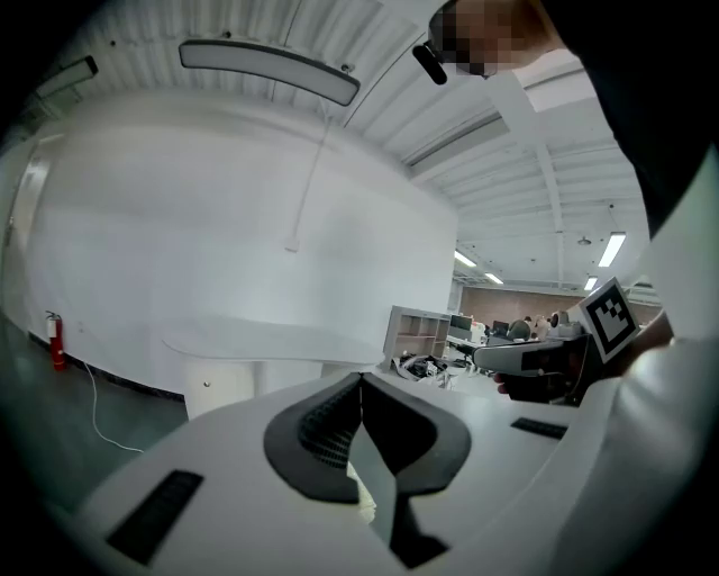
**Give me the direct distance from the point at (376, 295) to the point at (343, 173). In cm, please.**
105.2 centimeters

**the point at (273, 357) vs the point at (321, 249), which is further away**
the point at (321, 249)

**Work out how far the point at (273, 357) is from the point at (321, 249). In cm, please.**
79.9 centimeters

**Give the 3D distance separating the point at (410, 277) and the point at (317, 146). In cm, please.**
141.3 centimeters

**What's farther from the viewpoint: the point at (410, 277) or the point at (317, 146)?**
the point at (410, 277)

